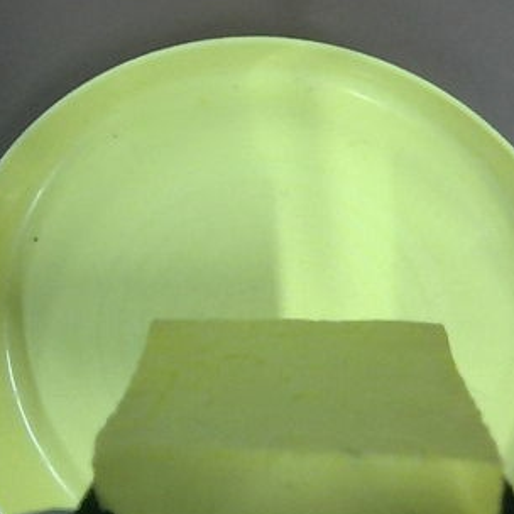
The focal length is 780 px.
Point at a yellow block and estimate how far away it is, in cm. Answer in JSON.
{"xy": [296, 437], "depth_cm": 12.6}
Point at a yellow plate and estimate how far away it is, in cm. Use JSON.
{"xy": [279, 193], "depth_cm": 24.0}
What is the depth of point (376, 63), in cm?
22.3
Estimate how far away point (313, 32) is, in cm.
23.5
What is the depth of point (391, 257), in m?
0.238
